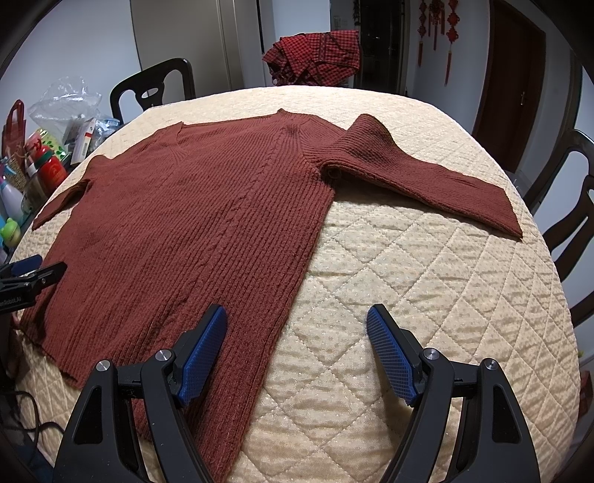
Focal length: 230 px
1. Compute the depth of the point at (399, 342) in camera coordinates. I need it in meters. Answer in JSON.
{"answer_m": 0.078}
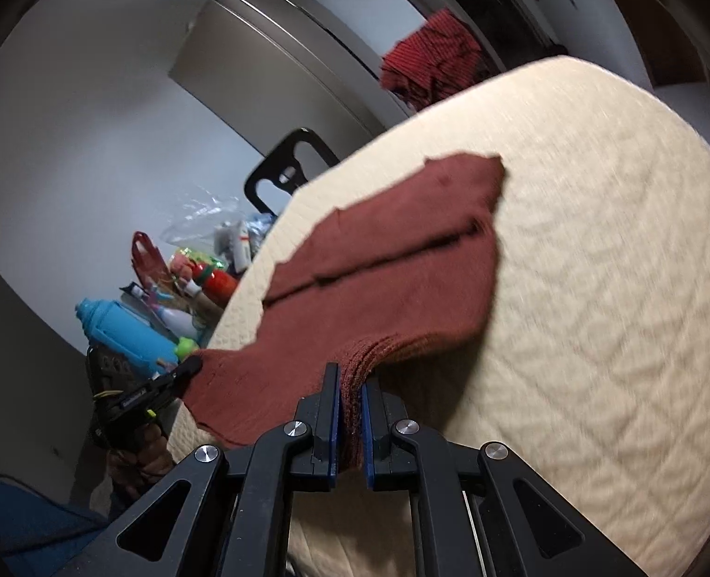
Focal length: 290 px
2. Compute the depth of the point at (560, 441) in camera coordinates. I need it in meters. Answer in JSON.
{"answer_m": 0.089}
